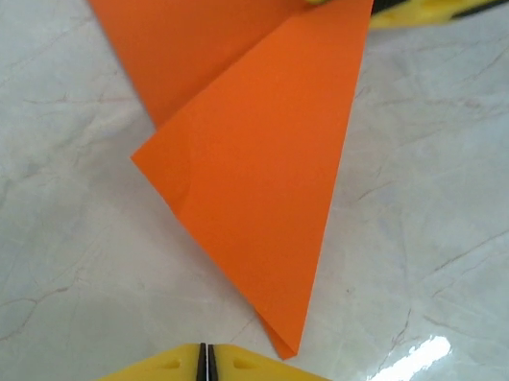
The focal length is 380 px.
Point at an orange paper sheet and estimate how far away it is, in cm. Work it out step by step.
Pixel: (242, 162)
Opposite edges: (242, 41), (276, 349)
Span in pixels = √((276 - 242)² + (349 - 41)²) = 310 px
Physical span ≈ 12.6 cm
Depth = focal length × physical span / span in pixels = 380 × 12.6 / 310 = 15.4 cm
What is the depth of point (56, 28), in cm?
16.0
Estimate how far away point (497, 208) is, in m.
0.149
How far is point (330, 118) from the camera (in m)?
0.150
